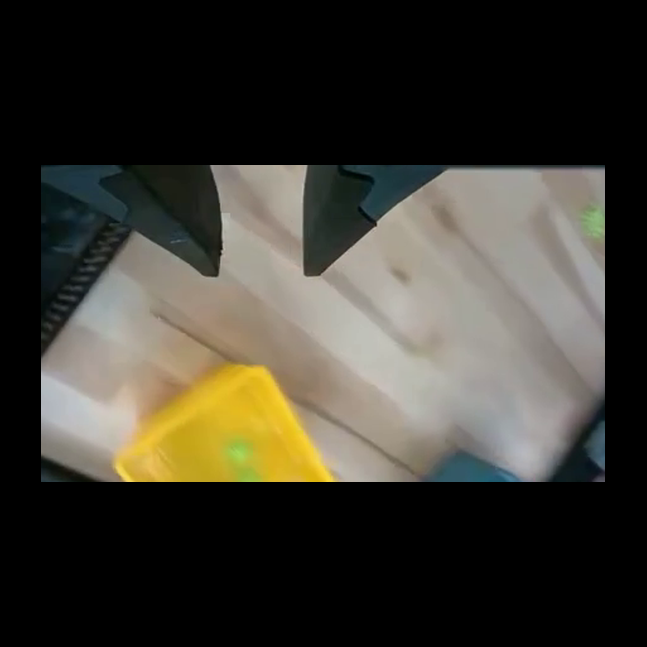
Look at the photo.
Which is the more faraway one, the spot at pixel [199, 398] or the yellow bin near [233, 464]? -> the yellow bin near [233, 464]
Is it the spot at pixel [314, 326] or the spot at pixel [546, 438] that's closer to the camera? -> the spot at pixel [314, 326]
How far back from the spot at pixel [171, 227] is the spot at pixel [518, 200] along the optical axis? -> roughly 33.9 cm
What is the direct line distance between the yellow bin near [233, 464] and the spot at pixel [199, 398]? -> roughly 10.0 cm
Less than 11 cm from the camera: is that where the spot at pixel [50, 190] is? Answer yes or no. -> no
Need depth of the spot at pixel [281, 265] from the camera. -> roughly 32.4 cm
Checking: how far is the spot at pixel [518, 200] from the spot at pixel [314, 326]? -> roughly 24.2 cm
